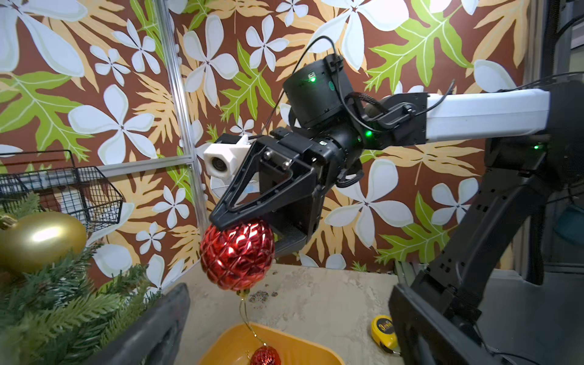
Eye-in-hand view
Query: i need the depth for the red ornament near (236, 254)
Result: The camera is 0.134 metres from the red ornament near (236, 254).
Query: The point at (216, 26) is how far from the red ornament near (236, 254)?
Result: ~0.802 metres
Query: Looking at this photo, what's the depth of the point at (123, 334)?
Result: I'd estimate 0.065 metres.
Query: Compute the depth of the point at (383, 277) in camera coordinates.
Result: Estimated at 0.588 metres.
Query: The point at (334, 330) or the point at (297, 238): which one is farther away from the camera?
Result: The point at (334, 330) is deeper.
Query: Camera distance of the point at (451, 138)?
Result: About 0.255 metres from the camera.
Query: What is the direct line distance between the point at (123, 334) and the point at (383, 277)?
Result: 0.651 metres
